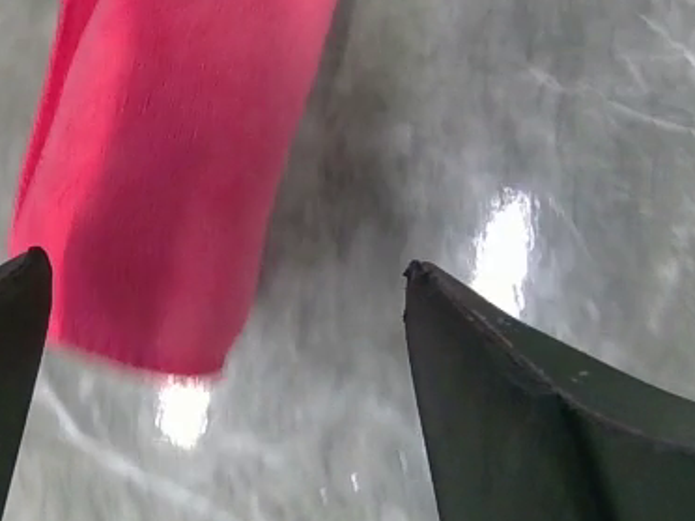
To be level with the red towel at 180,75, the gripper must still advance 4.3 centimeters.
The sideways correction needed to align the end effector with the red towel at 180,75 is 1.2 centimeters to the left.
